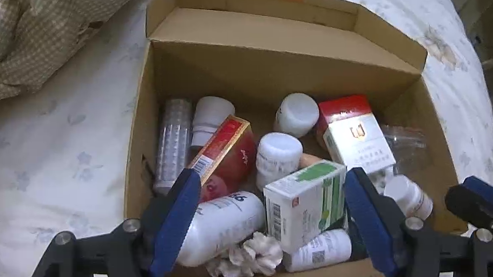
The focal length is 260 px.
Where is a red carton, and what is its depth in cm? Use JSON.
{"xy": [223, 163], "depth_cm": 20.0}
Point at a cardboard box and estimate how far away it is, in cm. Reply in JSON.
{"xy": [303, 203], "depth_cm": 18.9}
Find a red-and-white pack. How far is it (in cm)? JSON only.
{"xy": [347, 127], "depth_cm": 25.5}
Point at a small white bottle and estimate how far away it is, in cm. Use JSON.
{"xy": [331, 248], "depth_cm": 20.1}
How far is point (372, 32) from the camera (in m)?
0.361
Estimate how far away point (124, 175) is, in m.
0.214
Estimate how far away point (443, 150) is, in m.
0.224
